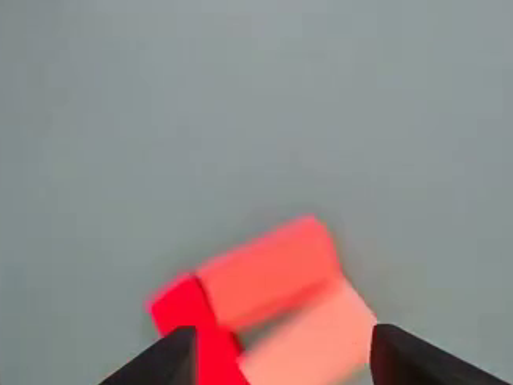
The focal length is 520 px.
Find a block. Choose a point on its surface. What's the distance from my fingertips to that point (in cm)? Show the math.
Where the fingertips would meet: at (297, 354), depth ≈ 10.9 cm
Block: at (299, 363), depth ≈ 21.8 cm
Forward = object depth - fingertip depth = 21.8 - 10.9 = 10.9 cm
Right of the fingertips ≈ 1.1 cm
Down from the fingertips ≈ 2.3 cm
Straight-line distance = sqrt(forward^2 + right^2 + down^2) = sqrt(10.9^2 + 1.1^2 + 2.3^2) = 11.2 cm
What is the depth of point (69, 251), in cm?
29.9
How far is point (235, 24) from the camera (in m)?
0.256
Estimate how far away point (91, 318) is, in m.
0.289
